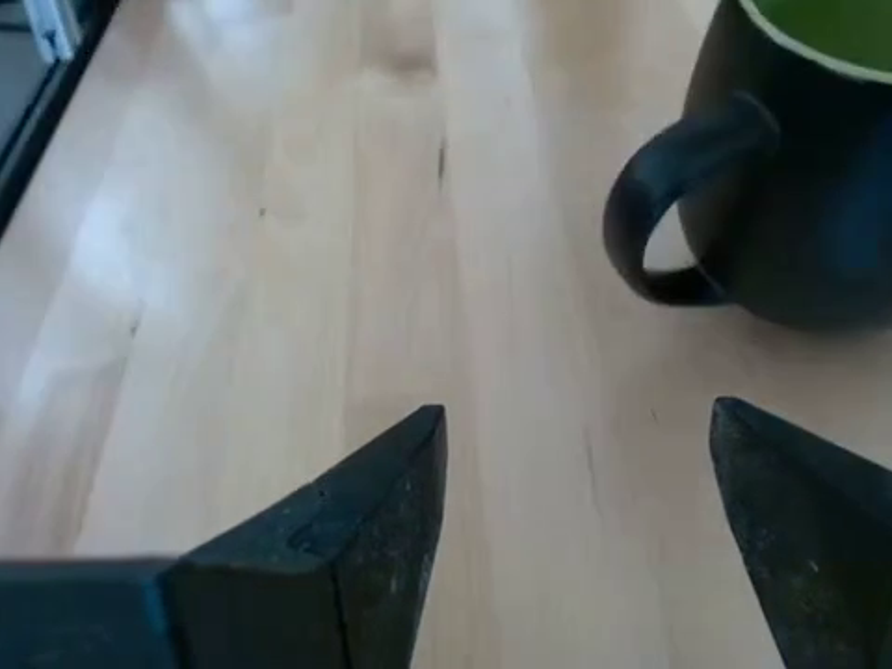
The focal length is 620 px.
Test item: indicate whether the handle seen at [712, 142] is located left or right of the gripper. Right
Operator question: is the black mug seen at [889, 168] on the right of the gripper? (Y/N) Y
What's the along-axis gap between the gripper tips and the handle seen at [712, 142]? ~0.061 meters
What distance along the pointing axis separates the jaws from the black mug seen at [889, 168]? ~0.050 meters
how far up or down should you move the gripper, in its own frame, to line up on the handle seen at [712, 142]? 0.047 meters up
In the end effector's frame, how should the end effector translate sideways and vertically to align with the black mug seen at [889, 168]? 0.074 meters right, 0.042 meters up
